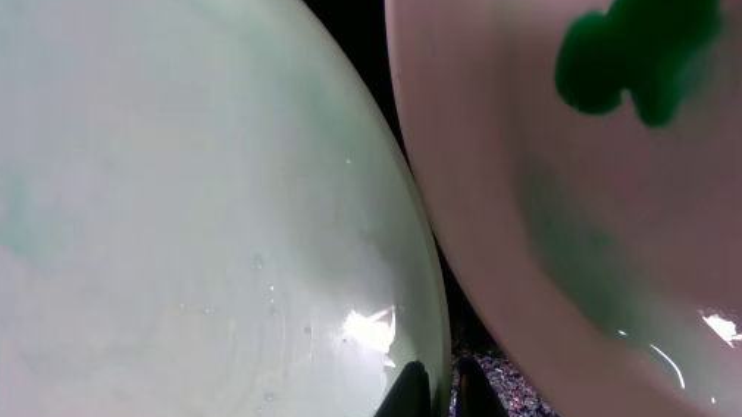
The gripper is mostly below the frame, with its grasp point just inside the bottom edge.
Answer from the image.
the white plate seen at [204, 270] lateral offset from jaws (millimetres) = left: 54
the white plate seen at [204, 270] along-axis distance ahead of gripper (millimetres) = 25
